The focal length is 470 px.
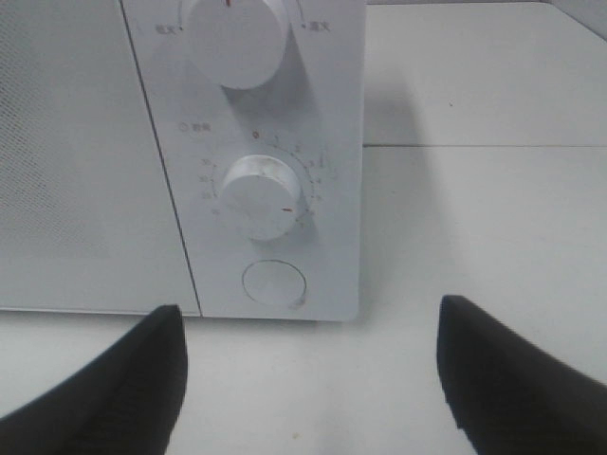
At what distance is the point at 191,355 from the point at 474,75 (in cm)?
56.3

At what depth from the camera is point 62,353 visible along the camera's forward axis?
274 millimetres

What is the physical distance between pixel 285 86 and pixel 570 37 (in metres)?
0.824

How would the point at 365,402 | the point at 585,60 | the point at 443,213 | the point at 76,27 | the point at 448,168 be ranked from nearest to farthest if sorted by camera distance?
the point at 76,27 < the point at 365,402 < the point at 443,213 < the point at 448,168 < the point at 585,60

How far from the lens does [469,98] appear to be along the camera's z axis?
1.961 ft

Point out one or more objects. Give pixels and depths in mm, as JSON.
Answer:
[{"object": "timer knob", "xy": [263, 195], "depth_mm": 210}, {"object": "button", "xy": [275, 282], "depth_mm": 261}]

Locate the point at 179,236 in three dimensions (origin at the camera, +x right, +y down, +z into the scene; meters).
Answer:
(-0.065, 0.013, 0.249)

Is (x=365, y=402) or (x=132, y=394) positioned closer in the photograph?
(x=132, y=394)

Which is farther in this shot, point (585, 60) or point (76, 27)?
point (585, 60)

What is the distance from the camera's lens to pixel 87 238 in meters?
0.258

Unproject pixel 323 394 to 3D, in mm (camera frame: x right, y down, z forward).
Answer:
(11, 99, 257)

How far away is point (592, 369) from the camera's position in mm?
273

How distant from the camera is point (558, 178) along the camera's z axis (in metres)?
0.444

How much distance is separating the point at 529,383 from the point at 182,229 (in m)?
0.192

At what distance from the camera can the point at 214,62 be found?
7.10 inches

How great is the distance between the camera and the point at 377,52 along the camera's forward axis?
0.740m

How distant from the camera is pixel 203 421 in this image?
24.3cm

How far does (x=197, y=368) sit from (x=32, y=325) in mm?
108
